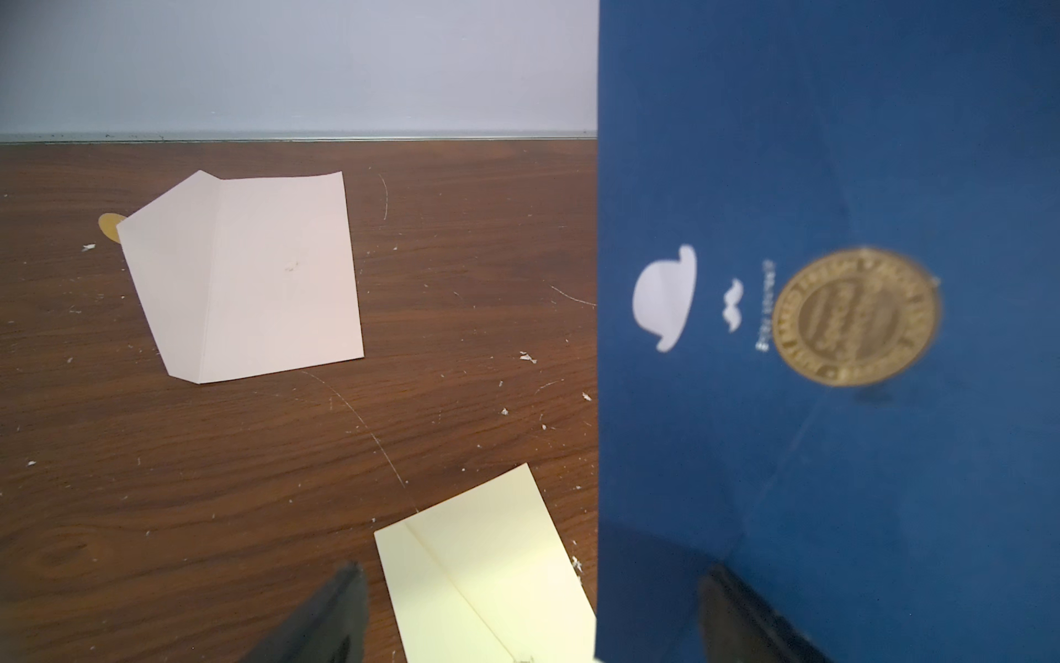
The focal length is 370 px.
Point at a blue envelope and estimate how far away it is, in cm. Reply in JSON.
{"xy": [807, 130], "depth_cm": 6.4}
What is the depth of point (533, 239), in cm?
39.7
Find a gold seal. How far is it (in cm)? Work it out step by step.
Position in the image: (856, 311)
Opposite edges: (842, 251), (869, 383)
Apparent span = sqrt((869 - 842)^2 + (383 - 251)^2) = 135 px
Real span ≈ 2.4 cm
Distance = focal length * real span / apparent span = 370 * 2.4 / 135 = 6.6 cm
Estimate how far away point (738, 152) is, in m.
0.069
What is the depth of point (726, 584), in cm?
8.4
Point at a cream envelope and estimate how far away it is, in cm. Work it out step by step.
Position in the image: (487, 597)
Opposite edges: (400, 633), (567, 558)
Apparent span = sqrt((567 - 400)^2 + (633 - 558)^2) = 183 px
Real span ≈ 10.9 cm
Distance = focal length * real span / apparent span = 370 * 10.9 / 183 = 22.0 cm
